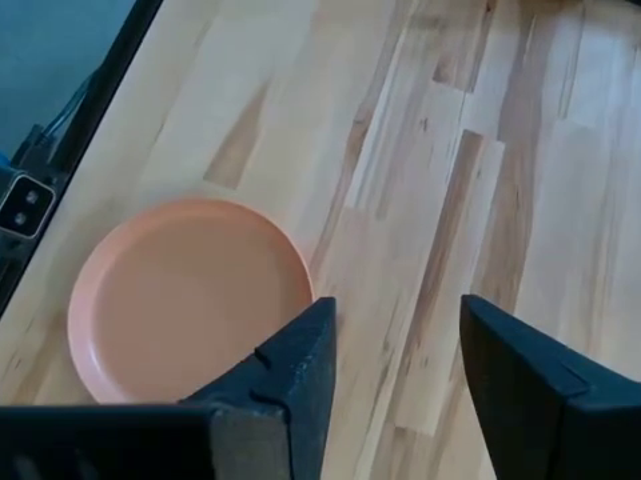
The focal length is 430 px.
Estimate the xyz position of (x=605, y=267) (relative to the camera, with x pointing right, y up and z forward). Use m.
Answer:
(0.272, -0.026, 0.387)

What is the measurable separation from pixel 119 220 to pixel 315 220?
16.7 centimetres

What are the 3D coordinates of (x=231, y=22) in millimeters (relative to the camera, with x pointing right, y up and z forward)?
(-86, 214, 431)

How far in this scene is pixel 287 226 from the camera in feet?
1.272

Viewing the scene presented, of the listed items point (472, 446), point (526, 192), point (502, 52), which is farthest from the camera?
point (502, 52)

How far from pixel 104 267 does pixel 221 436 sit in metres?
0.370

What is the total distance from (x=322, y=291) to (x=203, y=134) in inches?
7.08

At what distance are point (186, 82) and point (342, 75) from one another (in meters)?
0.147

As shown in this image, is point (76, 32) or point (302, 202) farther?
point (76, 32)

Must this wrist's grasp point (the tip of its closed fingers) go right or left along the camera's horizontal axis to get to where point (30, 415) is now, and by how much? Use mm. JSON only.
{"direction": "left", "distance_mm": 44}

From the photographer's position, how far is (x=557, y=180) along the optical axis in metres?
0.405

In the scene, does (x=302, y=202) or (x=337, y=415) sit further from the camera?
(x=302, y=202)

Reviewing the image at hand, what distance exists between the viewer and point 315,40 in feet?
1.410

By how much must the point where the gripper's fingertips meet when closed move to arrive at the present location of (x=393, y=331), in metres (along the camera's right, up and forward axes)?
(0.043, -0.060, 0.262)

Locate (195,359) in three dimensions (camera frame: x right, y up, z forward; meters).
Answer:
(-0.100, -0.097, 0.359)

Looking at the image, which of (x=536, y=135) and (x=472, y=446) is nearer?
(x=472, y=446)

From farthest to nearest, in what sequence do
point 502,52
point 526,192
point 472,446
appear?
point 502,52 > point 526,192 > point 472,446

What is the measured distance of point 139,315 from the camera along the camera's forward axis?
0.365 meters

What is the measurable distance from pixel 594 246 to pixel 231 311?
1.120ft

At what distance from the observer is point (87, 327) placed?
0.356 metres

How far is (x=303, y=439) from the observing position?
0.221 feet

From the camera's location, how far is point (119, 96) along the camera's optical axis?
41.0 cm

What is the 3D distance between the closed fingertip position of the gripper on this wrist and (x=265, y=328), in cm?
27.2

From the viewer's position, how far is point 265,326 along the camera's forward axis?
0.366 meters

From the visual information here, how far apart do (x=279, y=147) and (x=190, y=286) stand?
0.480ft

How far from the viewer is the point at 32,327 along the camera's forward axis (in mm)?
363

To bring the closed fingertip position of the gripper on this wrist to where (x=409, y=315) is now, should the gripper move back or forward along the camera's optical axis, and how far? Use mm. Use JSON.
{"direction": "forward", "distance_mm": 265}
